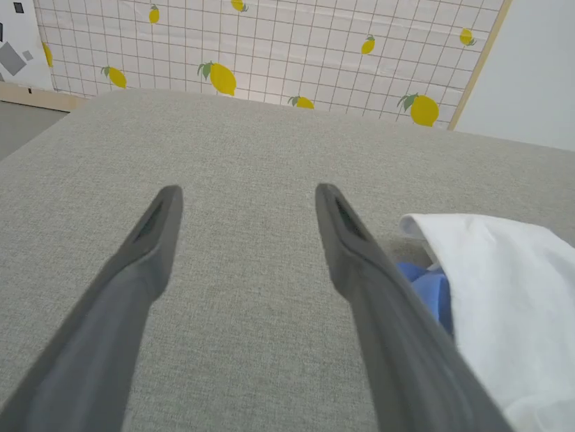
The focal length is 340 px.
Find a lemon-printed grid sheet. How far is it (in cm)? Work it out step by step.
Pixel: (325, 21)
Opposite edges: (41, 30), (491, 30)
Apparent size = 491 − 41 = 450 px
Real size ≈ 126.7 cm
Depth = focal length × real size / apparent size = 340 × 126.7 / 450 = 95.7 cm
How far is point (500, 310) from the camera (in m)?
0.198
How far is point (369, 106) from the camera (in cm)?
100.6
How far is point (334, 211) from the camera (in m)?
0.107
